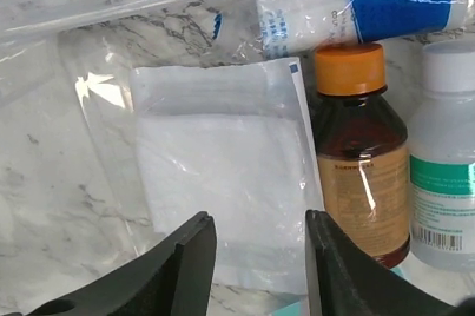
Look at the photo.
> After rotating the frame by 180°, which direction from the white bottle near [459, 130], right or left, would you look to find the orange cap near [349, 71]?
right
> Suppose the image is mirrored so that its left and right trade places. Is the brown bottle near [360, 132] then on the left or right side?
left
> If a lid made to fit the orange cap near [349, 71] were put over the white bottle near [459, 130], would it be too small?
yes
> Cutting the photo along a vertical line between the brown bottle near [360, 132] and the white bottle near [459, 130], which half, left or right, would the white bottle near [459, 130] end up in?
right
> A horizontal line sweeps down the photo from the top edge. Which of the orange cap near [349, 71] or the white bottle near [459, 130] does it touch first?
the orange cap
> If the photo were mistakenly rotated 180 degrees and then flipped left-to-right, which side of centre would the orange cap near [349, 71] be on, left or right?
right
